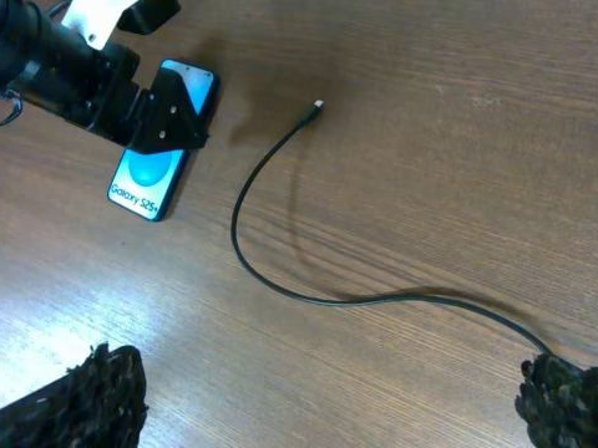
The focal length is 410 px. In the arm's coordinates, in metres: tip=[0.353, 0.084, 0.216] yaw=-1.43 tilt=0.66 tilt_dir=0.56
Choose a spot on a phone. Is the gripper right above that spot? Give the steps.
Phone: pixel (148, 174)
Spot straight below the gripper: (429, 315)
Error right in the image: about -0.269 m
Error up in the image: about 0.129 m
Image right, in the arm's axes = (cos(yaw), sin(yaw)) = (cos(-1.43), sin(-1.43)) = (0.140, -0.990)
Image up, in the arm's axes = (-sin(yaw), cos(yaw)) = (0.990, 0.140)
Move = error right * image right + error up * image up = -0.269 * (0.140, -0.990) + 0.129 * (0.990, 0.140) = (0.090, 0.284) m
New position = tip + move = (0.353, 0.084) + (0.090, 0.284) = (0.443, 0.368) m
Distance to move = sqrt(0.090^2 + 0.284^2) = 0.298 m
Lined up (within 0.02 m)? 0.298 >= 0.02, so no
